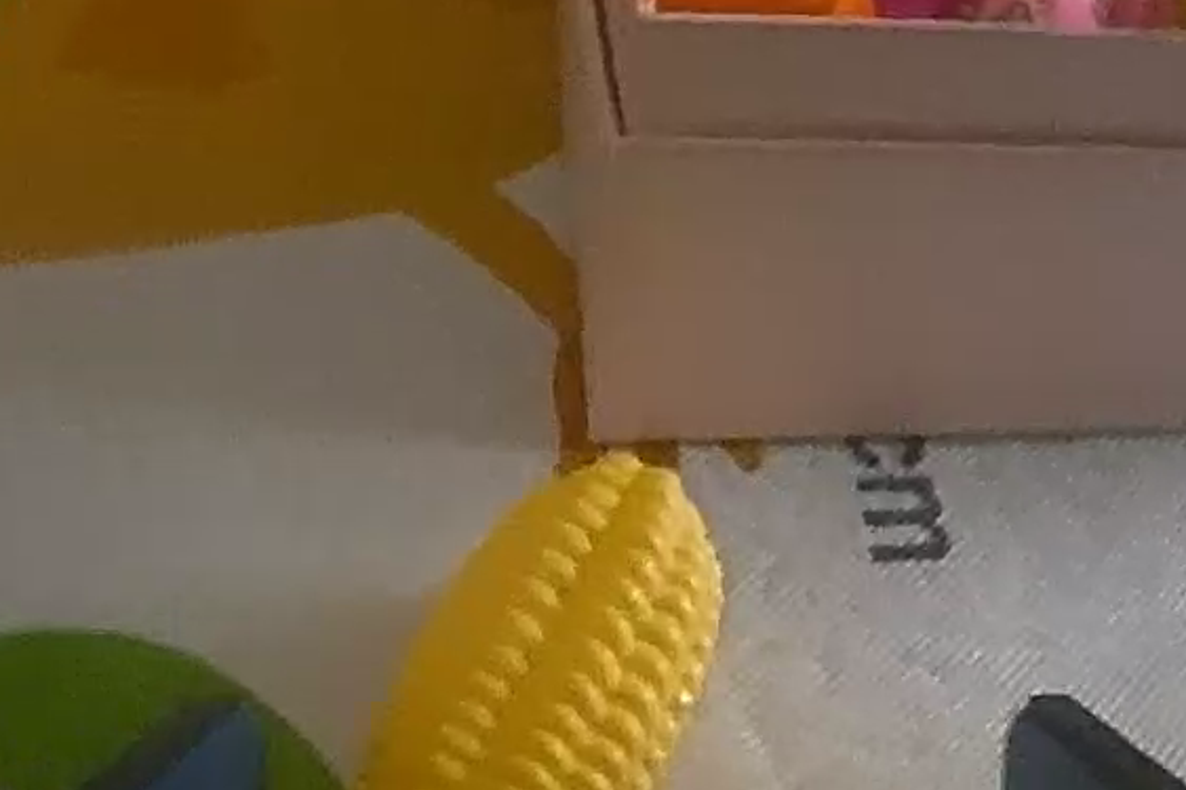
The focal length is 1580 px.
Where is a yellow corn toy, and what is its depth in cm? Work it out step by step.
Pixel: (536, 713)
Edges: (412, 651), (656, 776)
Apparent size = √((656 - 412)² + (776 - 651)²) = 274 px
Actual size ≈ 2.9 cm
Distance from the camera = focal length × actual size / apparent size = 1580 × 2.9 / 274 = 16.7 cm
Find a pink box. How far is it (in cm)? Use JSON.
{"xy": [828, 228], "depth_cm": 19.9}
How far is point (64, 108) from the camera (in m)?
0.274
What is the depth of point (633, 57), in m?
0.180
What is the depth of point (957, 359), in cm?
21.6
